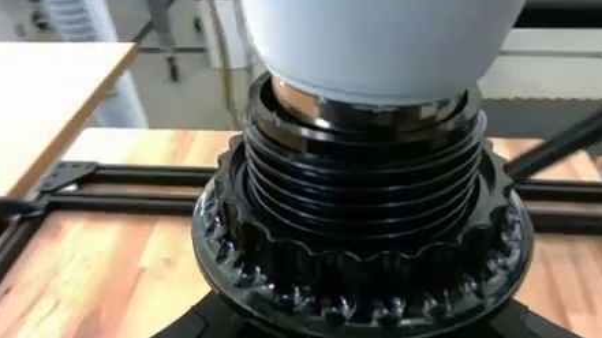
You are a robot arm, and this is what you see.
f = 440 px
If I'm looking through this camera, how far away is the surface at (194,8)? Roughly is fine.
Answer: 286 cm
Not the pixel distance, the real one: how far is the surface at (55,260) from the surface at (358,97)? Roughly is fine.
Answer: 56 cm
the surface at (328,135) further from lens than the surface at (589,186)
Write 1 for yes and 0 for no.
Answer: 0
In terms of distance from the camera, does the surface at (199,323) exceed the surface at (55,260)? Write 1 for yes and 0 for no.
Answer: 0
The surface at (358,97) is less than 4 cm from camera, true? Write 1 for yes and 0 for no.
Answer: 0
What's the distance from my viewpoint to the surface at (283,136)? Roughly is fine.
Answer: 7 cm
Roughly how far is the surface at (589,186) from the surface at (283,136) in the actual scene? Roughly is fine.
Answer: 59 cm
